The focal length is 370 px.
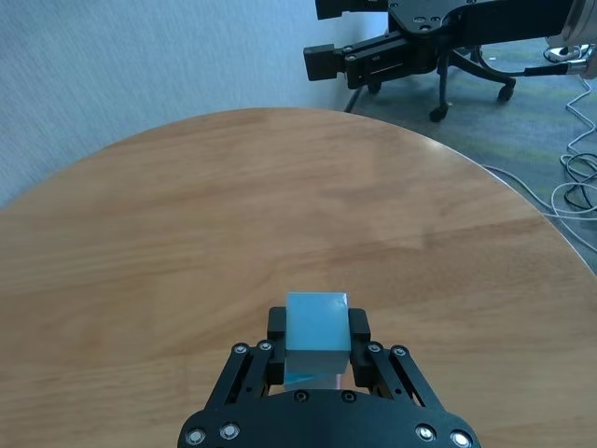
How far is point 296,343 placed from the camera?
6.39 inches

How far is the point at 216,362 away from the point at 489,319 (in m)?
0.202

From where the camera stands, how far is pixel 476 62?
1764 mm

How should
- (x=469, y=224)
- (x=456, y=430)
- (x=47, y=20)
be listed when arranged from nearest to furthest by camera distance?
(x=456, y=430), (x=469, y=224), (x=47, y=20)

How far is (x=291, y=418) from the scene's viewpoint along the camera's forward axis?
99 mm

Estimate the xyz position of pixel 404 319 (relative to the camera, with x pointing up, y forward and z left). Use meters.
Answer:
(-0.068, 0.272, -0.082)

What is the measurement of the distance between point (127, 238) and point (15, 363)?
130 mm

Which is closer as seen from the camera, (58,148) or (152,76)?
(58,148)

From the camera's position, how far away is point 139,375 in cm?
26.6

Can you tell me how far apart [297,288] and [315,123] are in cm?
21.7

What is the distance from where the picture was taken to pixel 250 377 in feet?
0.424

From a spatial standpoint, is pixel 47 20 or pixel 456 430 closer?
pixel 456 430

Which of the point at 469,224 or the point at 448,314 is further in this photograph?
the point at 469,224

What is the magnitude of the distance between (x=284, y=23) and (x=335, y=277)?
827 millimetres

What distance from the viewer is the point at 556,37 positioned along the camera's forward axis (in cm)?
22.6

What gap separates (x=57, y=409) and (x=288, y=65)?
0.936 m

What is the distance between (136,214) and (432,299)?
0.944 ft

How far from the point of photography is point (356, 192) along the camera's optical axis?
356mm

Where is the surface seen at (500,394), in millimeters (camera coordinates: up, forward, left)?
(-108, 234, -133)

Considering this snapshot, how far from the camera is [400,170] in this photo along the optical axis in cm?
36.8

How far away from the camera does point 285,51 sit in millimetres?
954

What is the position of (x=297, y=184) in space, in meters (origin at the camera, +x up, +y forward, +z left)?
(0.044, 0.371, -0.003)

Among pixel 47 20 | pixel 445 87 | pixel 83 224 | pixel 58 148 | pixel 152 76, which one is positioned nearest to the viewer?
pixel 83 224
